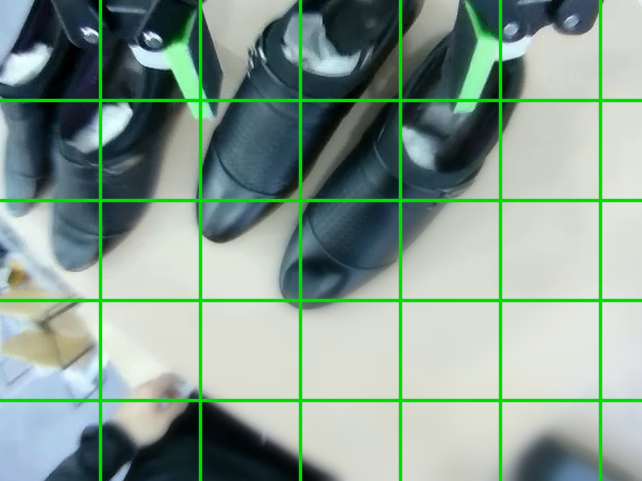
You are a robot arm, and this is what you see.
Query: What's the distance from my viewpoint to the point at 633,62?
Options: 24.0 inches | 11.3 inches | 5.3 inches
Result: 11.3 inches
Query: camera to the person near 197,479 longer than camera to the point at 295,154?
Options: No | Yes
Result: Yes
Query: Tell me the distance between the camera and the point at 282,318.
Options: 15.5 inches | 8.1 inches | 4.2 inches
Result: 15.5 inches
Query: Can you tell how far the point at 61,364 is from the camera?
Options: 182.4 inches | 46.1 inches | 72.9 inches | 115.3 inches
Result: 46.1 inches
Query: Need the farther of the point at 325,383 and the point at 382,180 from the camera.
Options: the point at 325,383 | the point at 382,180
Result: the point at 325,383
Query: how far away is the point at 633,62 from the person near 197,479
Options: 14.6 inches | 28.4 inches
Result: 28.4 inches
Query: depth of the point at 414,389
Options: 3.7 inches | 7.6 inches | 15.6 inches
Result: 15.6 inches
